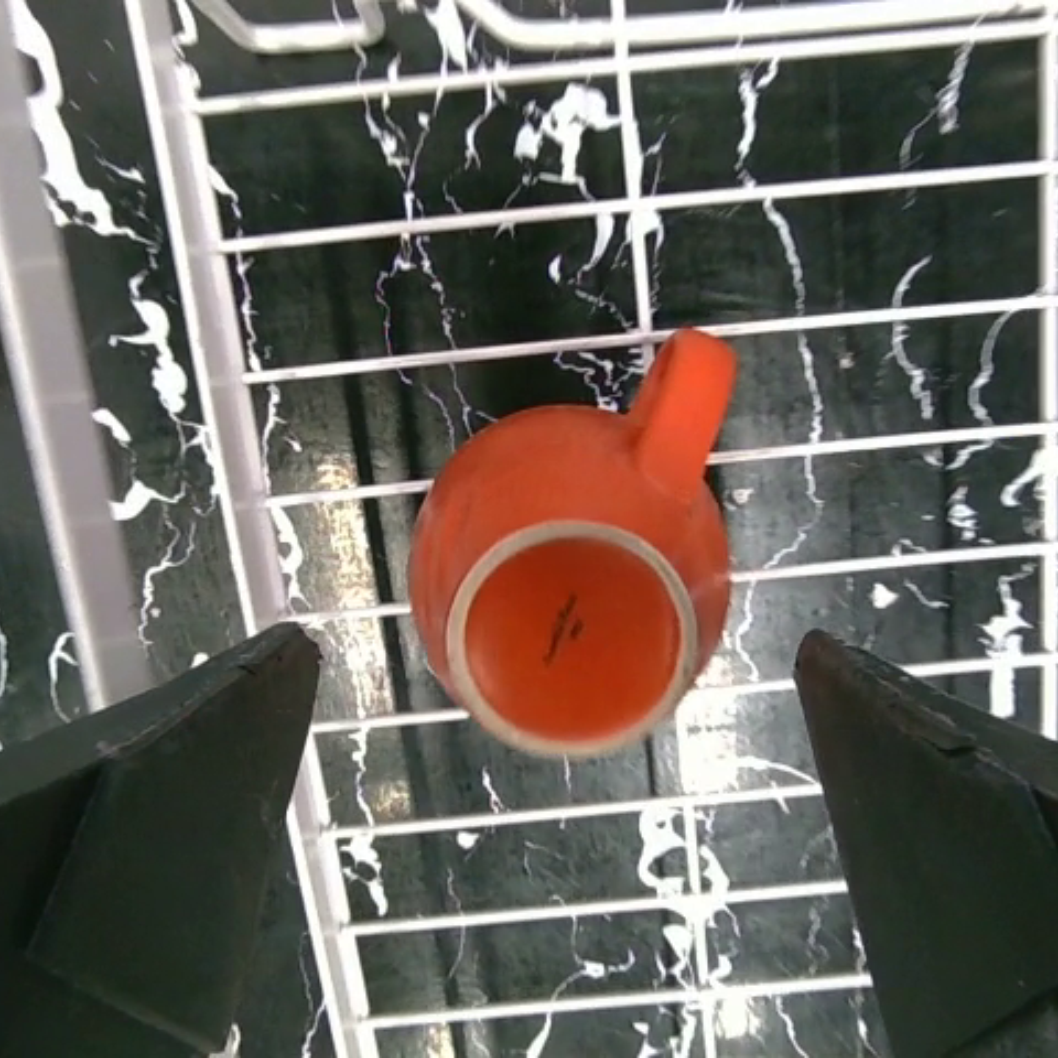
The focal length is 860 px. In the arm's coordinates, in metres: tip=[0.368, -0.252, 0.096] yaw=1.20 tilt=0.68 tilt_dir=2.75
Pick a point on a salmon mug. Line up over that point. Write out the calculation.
Salmon mug: at (571, 560)
Spot straight below the gripper: (560, 648)
Offset right in the picture ≈ 0.001 m
Offset up in the picture ≈ 0.019 m
Picture right, in the arm's axes = (cos(yaw), sin(yaw)) = (cos(1.20), sin(1.20)) = (0.362, 0.932)
Picture up, in the arm's axes = (-sin(yaw), cos(yaw)) = (-0.932, 0.362)
Move = offset right × picture right + offset up × picture up = 0.001 × (0.362, 0.932) + 0.019 × (-0.932, 0.362) = (-0.017, 0.008) m
Goal = tip + move = (0.368, -0.252) + (-0.017, 0.008) = (0.351, -0.244) m
Length of the move = √((-0.017)² + 0.008²) = 0.019 m
Already lined up (within 0.02 m)? 0.019 < 0.02, so yes
